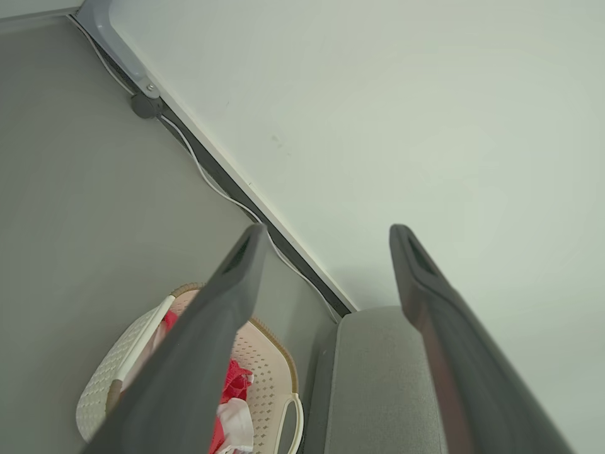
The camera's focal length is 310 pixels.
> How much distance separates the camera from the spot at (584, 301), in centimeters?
73.3 centimeters
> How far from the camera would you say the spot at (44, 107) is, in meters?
0.461 meters
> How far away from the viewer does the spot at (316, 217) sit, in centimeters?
73.9 centimeters
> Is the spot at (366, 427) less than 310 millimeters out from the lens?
no
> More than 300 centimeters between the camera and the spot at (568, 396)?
no
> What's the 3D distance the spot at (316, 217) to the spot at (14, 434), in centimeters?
59.3 centimeters
